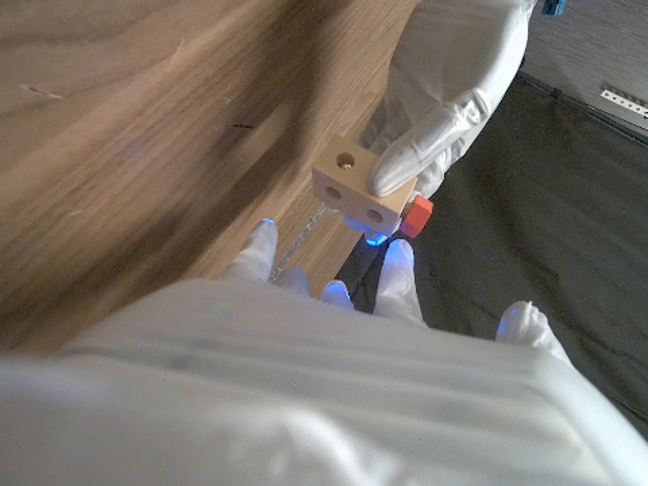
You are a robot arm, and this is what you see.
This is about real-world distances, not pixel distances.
Q: distance between the spot at pixel column 84, row 247 and the spot at pixel column 58, row 203?
=> 2.7 cm.
Depth check: is the spot at pixel column 421, row 150 in front of the spot at pixel column 91, row 289 from the camera's point of view?
=> Yes.
Camera-wise, the spot at pixel column 620, row 45 or the spot at pixel column 84, row 247, which is closer?
=> The spot at pixel column 84, row 247.
